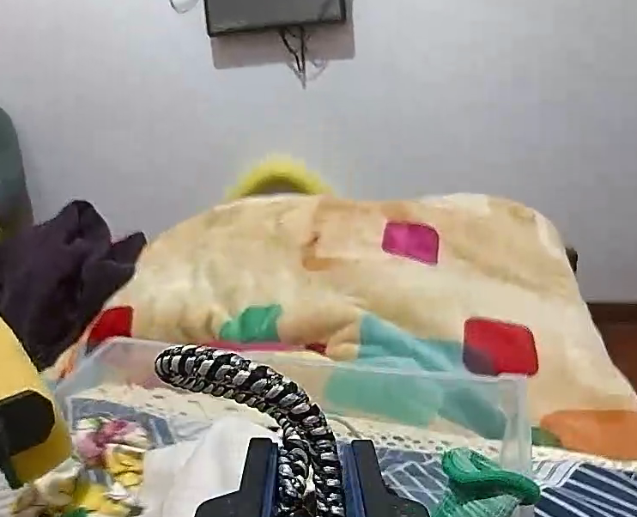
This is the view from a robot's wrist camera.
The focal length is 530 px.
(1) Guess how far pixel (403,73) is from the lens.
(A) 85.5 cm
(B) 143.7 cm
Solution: B
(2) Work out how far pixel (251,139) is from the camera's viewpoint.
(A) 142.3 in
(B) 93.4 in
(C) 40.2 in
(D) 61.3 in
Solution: D
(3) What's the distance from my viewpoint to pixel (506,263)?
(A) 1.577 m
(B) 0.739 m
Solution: B
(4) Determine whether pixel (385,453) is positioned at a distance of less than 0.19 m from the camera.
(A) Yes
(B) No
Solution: B
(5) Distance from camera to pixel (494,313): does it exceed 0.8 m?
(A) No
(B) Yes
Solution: A
